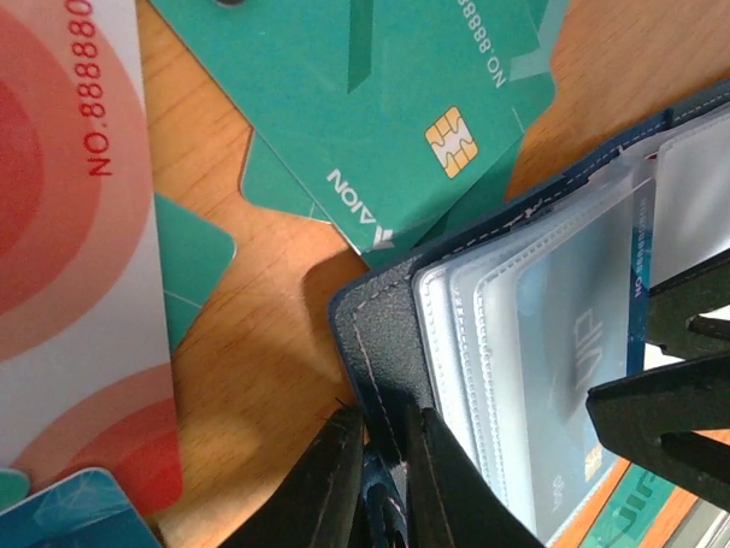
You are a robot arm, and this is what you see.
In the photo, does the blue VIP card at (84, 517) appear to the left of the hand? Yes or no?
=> Yes.
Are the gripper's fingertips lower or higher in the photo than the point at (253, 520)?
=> Higher.
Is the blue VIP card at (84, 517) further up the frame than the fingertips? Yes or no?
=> No.
